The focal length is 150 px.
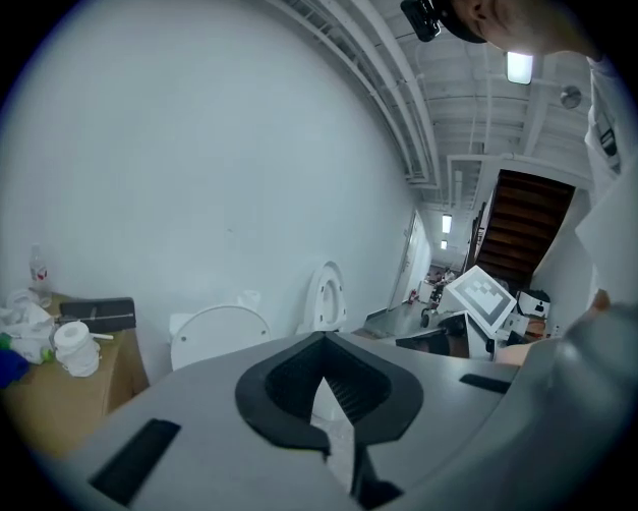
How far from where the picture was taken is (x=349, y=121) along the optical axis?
0.999 meters

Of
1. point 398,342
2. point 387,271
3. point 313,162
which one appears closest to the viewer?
point 398,342

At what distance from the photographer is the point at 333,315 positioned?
1.100 meters

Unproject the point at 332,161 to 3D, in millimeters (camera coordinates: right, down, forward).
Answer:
(91, -664, 980)

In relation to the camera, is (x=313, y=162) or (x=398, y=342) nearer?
(x=398, y=342)

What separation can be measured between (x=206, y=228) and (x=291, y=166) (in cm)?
54.9

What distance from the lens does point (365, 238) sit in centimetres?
151.1

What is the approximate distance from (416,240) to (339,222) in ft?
9.154

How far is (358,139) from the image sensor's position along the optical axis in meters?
1.118

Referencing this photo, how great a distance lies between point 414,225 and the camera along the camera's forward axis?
271.9 cm

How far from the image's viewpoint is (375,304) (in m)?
2.166

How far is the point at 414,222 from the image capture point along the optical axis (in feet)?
8.877

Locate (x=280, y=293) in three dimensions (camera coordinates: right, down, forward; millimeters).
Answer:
(-240, 237, 925)

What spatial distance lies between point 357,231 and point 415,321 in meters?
2.538

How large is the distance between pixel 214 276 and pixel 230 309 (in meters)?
0.293

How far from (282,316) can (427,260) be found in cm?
583.5

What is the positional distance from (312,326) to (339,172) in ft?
3.498

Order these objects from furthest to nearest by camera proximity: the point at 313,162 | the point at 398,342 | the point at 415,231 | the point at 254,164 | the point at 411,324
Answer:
the point at 415,231 → the point at 411,324 → the point at 313,162 → the point at 254,164 → the point at 398,342

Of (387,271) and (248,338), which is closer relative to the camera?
(248,338)

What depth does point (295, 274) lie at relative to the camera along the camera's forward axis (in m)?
0.978

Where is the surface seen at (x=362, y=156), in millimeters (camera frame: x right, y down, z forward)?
(388, -889, 1203)

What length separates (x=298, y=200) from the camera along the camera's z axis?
872 mm

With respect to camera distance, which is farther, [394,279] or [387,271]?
[394,279]
